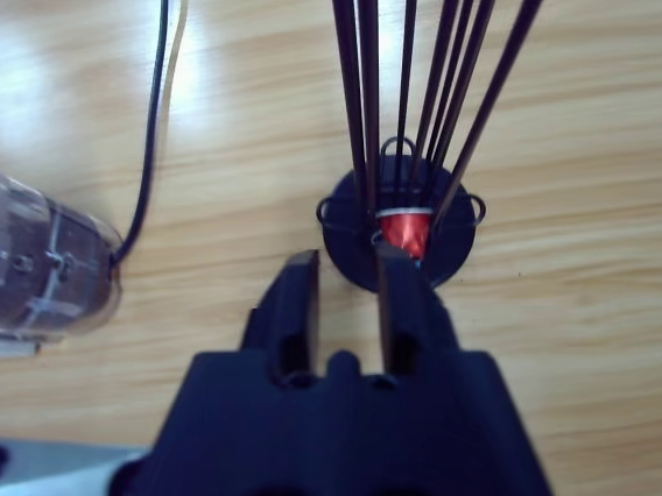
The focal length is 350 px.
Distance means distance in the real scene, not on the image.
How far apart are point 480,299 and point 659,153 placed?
0.592 feet

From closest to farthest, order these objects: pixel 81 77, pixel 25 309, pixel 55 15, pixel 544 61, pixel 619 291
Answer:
pixel 25 309
pixel 619 291
pixel 544 61
pixel 81 77
pixel 55 15

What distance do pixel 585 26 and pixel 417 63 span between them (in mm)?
147

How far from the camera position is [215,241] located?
27.7 cm

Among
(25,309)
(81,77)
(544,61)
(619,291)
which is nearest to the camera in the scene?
(25,309)

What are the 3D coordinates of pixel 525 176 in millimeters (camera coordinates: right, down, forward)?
(147, -54, 262)

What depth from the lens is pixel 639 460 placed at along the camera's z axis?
0.196m

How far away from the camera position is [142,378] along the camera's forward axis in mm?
251

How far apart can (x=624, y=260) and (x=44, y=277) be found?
37.9cm

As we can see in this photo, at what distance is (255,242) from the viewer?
27.2 cm

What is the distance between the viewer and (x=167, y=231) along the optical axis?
0.934ft

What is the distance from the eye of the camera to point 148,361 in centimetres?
25.4

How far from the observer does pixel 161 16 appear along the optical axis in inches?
13.66

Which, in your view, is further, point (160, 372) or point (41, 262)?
point (160, 372)

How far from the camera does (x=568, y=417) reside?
209mm

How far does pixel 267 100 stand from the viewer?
0.310 metres

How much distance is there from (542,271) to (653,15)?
260 mm

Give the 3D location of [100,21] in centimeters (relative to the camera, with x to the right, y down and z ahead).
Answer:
(-23.3, -22.9, 36.5)

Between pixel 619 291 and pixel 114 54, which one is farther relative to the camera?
pixel 114 54

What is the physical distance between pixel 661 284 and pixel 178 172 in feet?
1.223

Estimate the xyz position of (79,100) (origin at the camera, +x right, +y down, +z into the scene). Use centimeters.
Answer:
(-23.5, -13.8, 33.7)

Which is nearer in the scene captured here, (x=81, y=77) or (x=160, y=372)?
(x=160, y=372)

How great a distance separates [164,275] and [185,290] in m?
0.022
